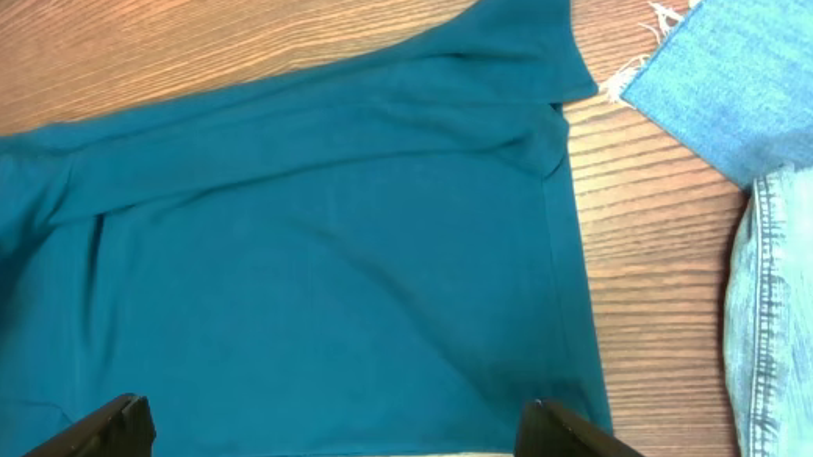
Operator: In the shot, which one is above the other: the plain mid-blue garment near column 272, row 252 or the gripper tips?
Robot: the plain mid-blue garment near column 272, row 252
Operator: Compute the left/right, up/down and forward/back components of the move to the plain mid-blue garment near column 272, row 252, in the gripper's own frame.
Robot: 5.6cm to the left / 12.9cm down / 33.2cm forward
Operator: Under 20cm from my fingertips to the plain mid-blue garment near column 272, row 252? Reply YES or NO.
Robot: NO
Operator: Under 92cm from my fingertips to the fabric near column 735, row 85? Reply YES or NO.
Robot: YES
